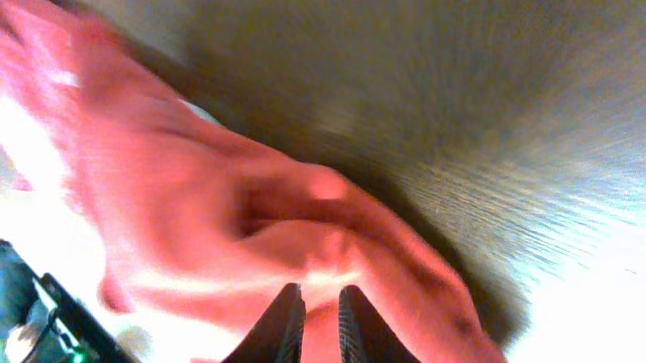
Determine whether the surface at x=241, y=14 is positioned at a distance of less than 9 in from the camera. yep
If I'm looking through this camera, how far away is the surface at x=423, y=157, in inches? Depth: 4.4 in.
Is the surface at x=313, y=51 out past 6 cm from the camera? yep
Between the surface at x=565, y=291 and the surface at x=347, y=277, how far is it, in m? roughly 0.067 m
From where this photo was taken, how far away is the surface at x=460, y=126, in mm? Maybe 101 mm.
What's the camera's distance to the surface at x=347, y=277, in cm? I'd say 11.4 cm.
